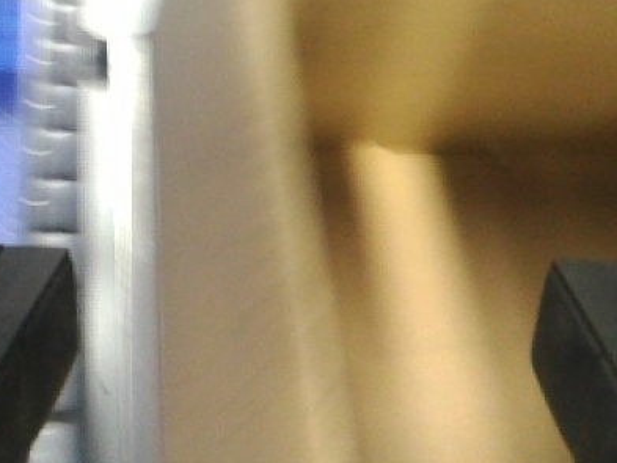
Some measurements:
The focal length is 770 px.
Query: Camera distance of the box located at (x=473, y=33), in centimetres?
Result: 35.9 centimetres
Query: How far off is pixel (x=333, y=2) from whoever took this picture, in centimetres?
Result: 32.9 centimetres
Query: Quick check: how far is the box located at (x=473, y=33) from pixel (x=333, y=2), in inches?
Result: 2.9 inches
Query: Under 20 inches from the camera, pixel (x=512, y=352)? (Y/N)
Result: Y
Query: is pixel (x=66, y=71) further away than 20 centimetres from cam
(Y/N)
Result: Y
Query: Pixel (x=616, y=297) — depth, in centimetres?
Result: 10.7 centimetres
